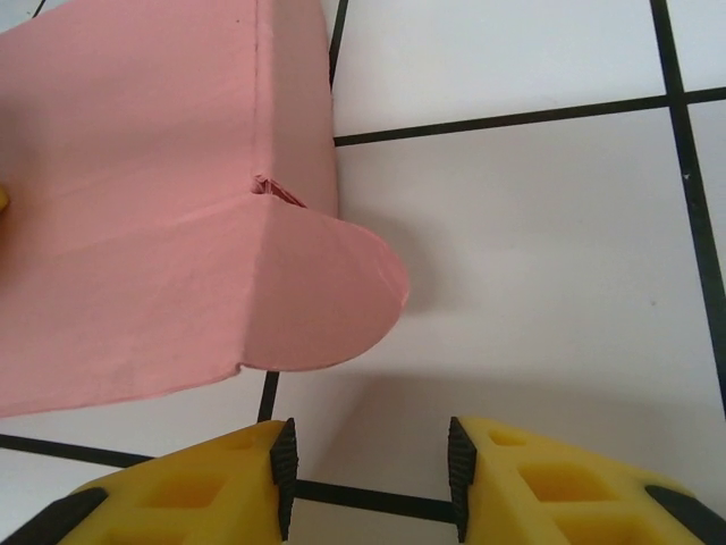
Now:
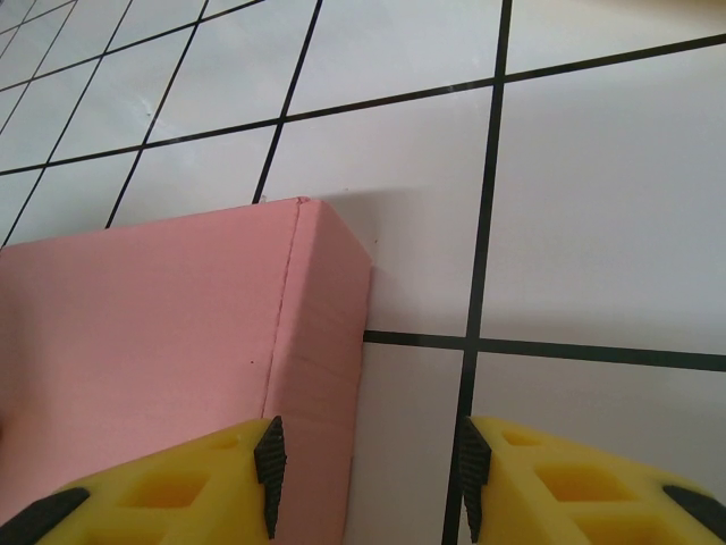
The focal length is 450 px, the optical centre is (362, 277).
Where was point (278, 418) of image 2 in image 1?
on the gripper
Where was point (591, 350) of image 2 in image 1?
[411, 130]
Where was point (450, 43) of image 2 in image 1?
out of view
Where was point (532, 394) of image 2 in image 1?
[363, 171]
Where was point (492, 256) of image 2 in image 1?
[338, 77]
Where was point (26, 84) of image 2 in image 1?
out of view
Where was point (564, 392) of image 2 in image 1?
[388, 164]
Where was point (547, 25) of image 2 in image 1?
out of view
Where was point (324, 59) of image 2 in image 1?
out of view
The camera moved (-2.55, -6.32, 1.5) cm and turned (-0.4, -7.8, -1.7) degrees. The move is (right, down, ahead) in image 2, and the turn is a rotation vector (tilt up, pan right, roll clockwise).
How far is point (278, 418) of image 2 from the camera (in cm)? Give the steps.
Match in image 1: it moves with the camera, so can't triangulate
Depth by eye ≈ 9.0 cm
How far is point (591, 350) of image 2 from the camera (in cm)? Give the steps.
Match in image 1: (411, 130)
Lens distortion: small
With the camera's turn undone = (411, 130) rotated by (0.4, 7.8, 1.7) degrees = (479, 125)
Disparity in y = 125 - 350 = -225 px
Pixels from centre = 125 - 277 = -152 px
Depth = (focal length · move down - pixels from centre · move ahead) / disparity = (450 · (-6.32) - (-152) · 1.5) / (-225) = (-2844 - (-228)) / (-225) = -2616 / (-225) = 11.6 cm
